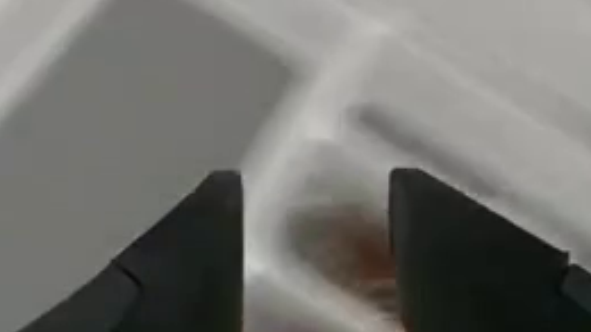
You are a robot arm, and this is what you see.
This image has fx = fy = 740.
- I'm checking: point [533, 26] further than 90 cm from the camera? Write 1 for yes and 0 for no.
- 0
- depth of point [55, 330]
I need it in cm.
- 6.3 cm
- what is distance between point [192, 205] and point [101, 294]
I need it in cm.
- 2.6 cm
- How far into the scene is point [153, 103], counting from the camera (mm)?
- 311 mm
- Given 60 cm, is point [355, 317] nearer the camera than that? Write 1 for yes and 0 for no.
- 1
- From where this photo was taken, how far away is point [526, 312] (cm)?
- 7.0 cm
